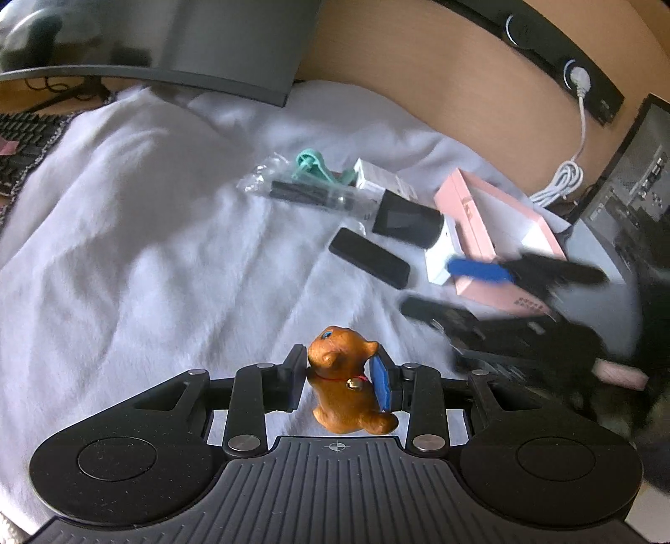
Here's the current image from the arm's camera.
1. Along the viewing direction, how far away is the teal clip at pixel (312, 165)?
330 mm
2. Along the viewing direction, how far away is the curved monitor at pixel (176, 42)?
251 mm
3. Along the viewing direction, how far away is the white cloth at pixel (146, 234)?
224 mm
4. Along the viewing direction, how far away is the open pink box at pixel (494, 221)?
465 mm
5. Along the viewing direction, how far away is the small orange cat figurine at pixel (345, 383)?
122 mm
